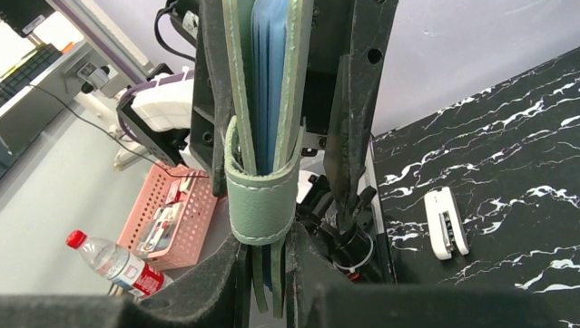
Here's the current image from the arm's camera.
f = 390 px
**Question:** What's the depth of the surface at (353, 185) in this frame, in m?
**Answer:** 0.165 m

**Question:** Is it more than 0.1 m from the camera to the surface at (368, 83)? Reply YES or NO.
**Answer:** YES

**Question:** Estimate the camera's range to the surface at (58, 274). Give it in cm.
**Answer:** 218.3 cm

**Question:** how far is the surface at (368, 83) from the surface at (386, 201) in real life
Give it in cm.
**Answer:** 46.5 cm

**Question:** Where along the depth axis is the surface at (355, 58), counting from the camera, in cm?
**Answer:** 19.4 cm

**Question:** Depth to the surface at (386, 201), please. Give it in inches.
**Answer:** 24.8 in

